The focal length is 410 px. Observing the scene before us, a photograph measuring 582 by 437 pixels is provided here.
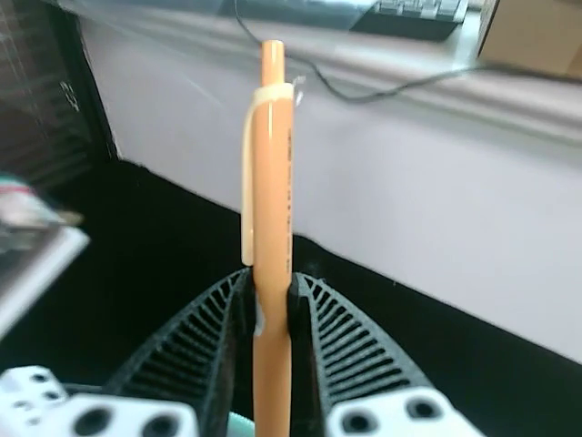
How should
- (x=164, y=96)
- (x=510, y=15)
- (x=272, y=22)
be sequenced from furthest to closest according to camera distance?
(x=164, y=96)
(x=272, y=22)
(x=510, y=15)

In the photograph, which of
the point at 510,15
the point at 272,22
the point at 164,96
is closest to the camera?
the point at 510,15

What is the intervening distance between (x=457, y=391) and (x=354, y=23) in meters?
0.362

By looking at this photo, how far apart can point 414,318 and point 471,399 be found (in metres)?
0.100

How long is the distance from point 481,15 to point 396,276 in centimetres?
28.8

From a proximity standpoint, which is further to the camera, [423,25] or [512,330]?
[512,330]

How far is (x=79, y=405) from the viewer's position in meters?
0.074

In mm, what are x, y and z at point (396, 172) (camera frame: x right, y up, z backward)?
(107, 41, -411)

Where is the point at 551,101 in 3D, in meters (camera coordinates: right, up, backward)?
(0.183, 0.078, -0.289)

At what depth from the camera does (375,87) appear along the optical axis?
35.2cm

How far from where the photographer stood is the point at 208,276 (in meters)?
0.523

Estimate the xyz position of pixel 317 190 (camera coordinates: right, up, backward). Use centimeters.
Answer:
(3.4, 2.6, -47.7)

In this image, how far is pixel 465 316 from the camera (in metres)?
0.478

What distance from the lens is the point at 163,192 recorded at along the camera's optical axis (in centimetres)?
61.4

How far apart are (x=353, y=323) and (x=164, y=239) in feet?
1.609

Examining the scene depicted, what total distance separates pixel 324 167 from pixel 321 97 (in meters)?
0.082

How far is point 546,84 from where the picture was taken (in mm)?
293

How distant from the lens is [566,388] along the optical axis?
0.410 m

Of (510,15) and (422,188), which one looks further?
(422,188)

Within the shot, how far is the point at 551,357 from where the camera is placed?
1.432ft

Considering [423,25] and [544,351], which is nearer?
[423,25]

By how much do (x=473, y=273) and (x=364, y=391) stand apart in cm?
39.9

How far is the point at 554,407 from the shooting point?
0.397 meters
